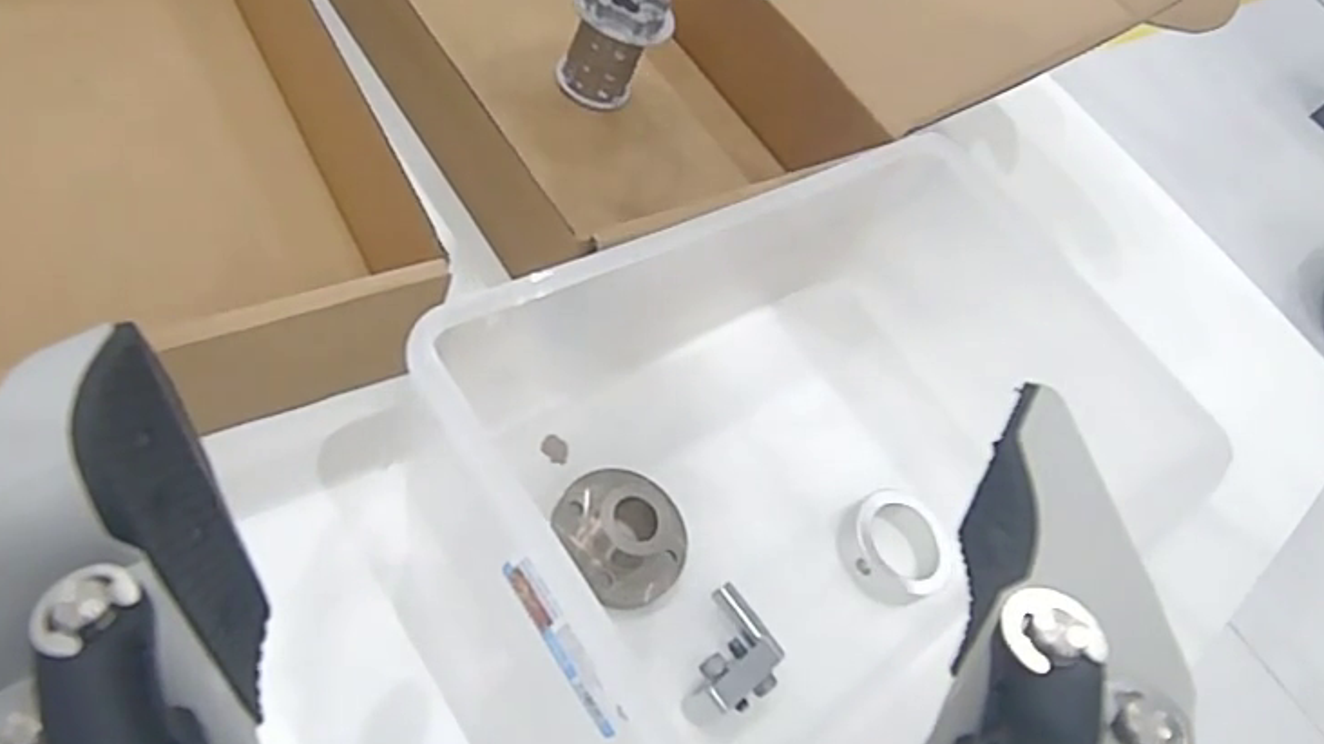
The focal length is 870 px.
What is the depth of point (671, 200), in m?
0.469
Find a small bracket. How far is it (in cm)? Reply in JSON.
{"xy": [732, 667], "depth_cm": 32.9}
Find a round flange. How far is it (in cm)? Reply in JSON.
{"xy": [620, 533], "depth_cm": 34.5}
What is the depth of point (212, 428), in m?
0.326
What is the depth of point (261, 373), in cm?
31.2
